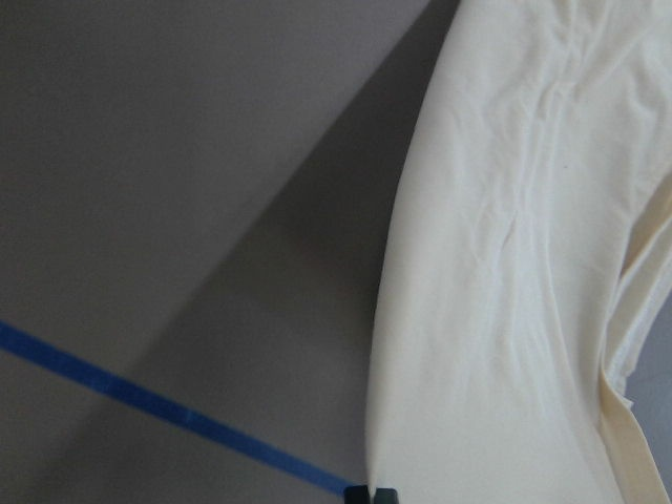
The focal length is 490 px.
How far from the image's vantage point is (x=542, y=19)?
0.919 ft

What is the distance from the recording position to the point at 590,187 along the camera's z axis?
0.326 m

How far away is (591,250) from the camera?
33.6cm

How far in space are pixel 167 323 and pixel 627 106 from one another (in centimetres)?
31.6

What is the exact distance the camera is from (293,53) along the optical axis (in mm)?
225

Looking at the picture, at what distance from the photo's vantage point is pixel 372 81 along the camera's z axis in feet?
0.799

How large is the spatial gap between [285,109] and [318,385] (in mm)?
143

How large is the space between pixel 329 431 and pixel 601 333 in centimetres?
21.5

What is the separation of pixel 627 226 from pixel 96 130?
33.7 cm

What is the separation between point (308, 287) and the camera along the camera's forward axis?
24.8 cm

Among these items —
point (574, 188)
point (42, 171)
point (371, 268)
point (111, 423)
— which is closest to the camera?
point (42, 171)

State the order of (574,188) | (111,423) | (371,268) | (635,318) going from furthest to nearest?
1. (635,318)
2. (574,188)
3. (371,268)
4. (111,423)

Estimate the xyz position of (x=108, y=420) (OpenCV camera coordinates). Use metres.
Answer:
(-0.101, 0.074, 0.217)

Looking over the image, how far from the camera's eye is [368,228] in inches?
10.09

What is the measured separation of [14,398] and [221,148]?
13.5 centimetres

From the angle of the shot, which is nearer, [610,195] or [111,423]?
[111,423]

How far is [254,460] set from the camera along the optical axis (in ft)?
0.827

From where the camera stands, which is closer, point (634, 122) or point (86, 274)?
point (86, 274)

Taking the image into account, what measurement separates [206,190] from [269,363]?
0.301ft

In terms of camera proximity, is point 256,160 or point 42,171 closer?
point 42,171

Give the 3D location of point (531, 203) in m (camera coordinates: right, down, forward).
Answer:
(0.120, -0.032, 0.300)

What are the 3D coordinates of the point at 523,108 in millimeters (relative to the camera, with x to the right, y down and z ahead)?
(108, -85, 283)

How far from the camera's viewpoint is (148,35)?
19.7cm
